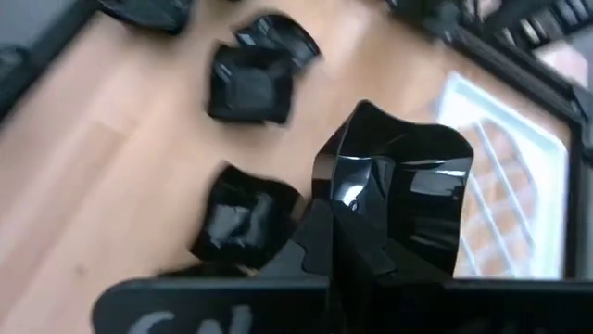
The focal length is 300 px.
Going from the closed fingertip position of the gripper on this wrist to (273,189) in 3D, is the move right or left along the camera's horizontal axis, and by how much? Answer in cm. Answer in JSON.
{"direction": "left", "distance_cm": 3.2}

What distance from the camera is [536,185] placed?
1.569ft

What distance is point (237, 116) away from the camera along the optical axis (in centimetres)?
29.7

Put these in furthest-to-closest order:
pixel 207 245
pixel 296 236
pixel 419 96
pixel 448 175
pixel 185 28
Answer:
pixel 419 96 → pixel 185 28 → pixel 207 245 → pixel 448 175 → pixel 296 236

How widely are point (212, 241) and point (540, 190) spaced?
0.512m

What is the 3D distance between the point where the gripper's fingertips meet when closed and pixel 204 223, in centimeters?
19.2

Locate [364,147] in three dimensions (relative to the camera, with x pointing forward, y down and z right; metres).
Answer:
(0.123, -0.008, 0.028)

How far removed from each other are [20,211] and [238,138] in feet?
0.670

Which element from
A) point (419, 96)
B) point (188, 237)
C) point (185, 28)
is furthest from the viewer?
point (419, 96)

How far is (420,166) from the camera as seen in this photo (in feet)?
0.418

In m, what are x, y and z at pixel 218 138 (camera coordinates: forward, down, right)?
(0.331, -0.030, -0.086)

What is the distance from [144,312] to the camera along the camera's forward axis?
3.5 centimetres

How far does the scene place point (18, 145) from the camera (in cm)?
27.0

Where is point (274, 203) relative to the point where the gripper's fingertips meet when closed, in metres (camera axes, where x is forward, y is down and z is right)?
(0.183, 0.018, -0.031)

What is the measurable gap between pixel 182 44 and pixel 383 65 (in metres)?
0.270

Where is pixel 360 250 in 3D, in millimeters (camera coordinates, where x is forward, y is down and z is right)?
(68, 19, 15)

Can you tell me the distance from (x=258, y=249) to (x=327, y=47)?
0.280 m

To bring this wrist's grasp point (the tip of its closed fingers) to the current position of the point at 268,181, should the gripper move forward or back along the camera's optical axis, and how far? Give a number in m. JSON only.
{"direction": "forward", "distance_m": 0.183}

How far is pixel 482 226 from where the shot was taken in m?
0.423

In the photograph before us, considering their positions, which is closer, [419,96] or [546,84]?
[419,96]

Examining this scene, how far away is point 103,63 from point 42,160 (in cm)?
11.3

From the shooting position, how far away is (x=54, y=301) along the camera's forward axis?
25.3 centimetres

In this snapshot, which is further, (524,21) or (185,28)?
(185,28)

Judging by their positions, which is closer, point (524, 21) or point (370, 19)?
point (524, 21)

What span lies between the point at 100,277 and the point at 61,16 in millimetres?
265

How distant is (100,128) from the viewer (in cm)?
29.4

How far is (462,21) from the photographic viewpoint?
0.474 meters
